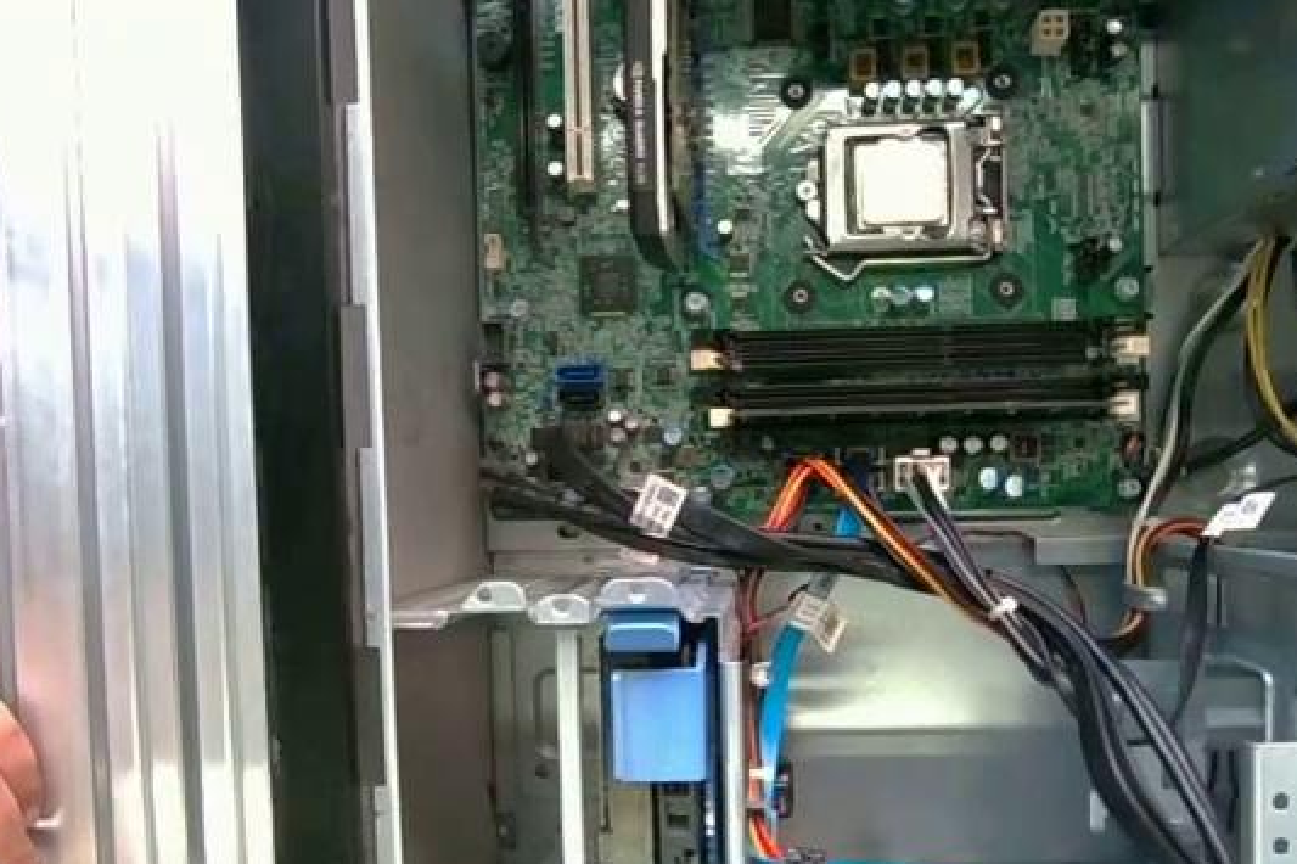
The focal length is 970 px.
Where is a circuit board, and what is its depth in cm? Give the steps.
Position in the image: (950, 86)
Edge pixels: (483, 229), (1142, 229)
Size in the image = 1142 - 483 = 659 px
True size ≈ 24.3 cm
Distance from the camera = focal length · true size / size in the image = 970 · 24.3 / 659 = 35.8 cm
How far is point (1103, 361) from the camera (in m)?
0.343
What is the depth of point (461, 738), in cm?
34.0
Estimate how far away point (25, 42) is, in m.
0.388
